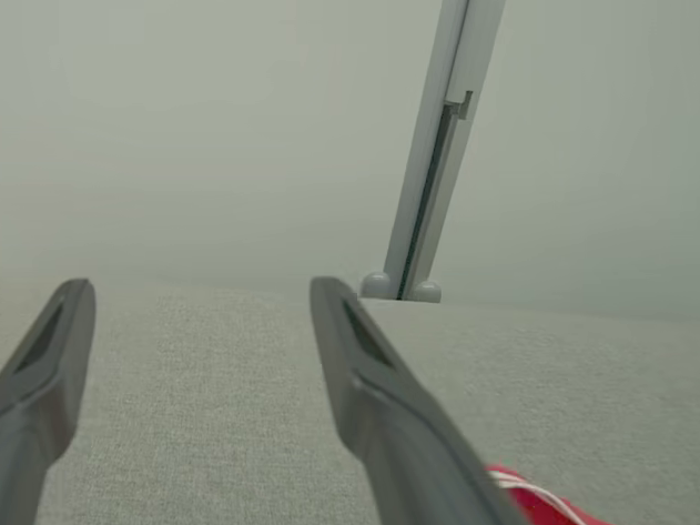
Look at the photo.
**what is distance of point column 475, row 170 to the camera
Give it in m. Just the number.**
0.775

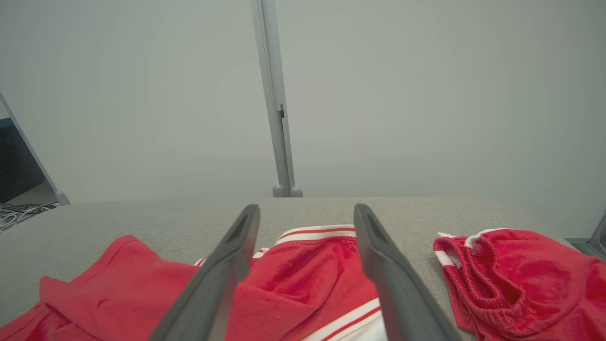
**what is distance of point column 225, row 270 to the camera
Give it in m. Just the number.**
0.072

